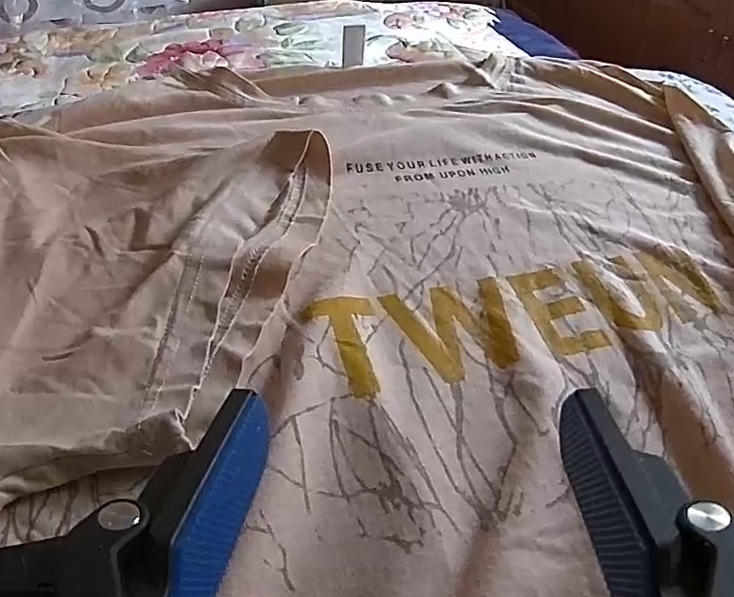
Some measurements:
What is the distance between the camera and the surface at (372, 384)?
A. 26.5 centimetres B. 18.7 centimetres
B. 18.7 centimetres
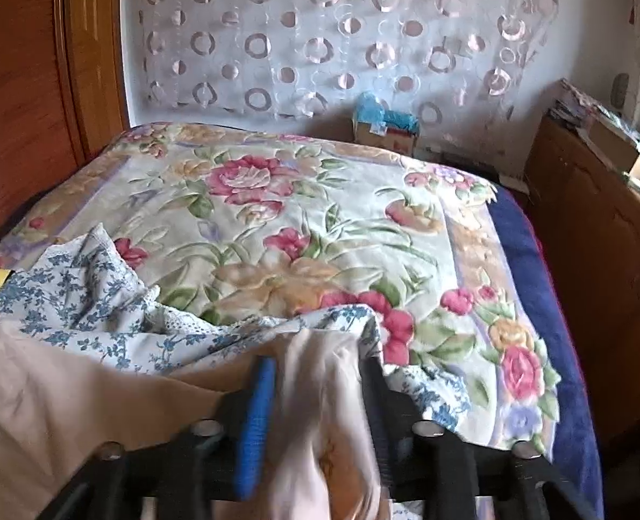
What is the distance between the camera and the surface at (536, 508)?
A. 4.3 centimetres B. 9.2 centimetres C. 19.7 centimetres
A. 4.3 centimetres
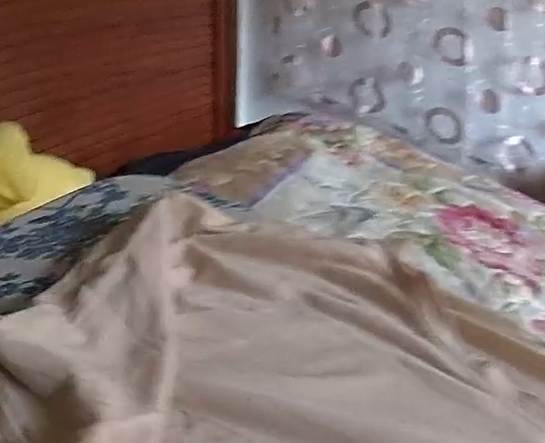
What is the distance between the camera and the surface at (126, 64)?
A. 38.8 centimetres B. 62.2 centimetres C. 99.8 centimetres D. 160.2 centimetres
C. 99.8 centimetres
